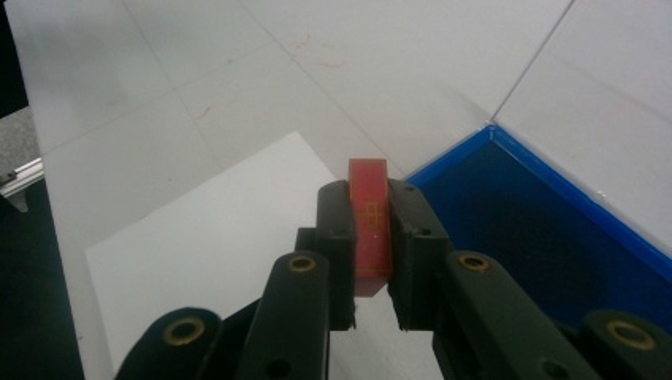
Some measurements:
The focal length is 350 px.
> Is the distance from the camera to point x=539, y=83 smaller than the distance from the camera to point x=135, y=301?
No.
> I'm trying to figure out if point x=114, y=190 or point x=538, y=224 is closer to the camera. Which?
point x=538, y=224
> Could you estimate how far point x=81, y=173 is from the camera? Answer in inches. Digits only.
9.3
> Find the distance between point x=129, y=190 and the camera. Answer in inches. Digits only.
8.8
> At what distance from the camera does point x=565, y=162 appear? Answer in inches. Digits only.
7.9
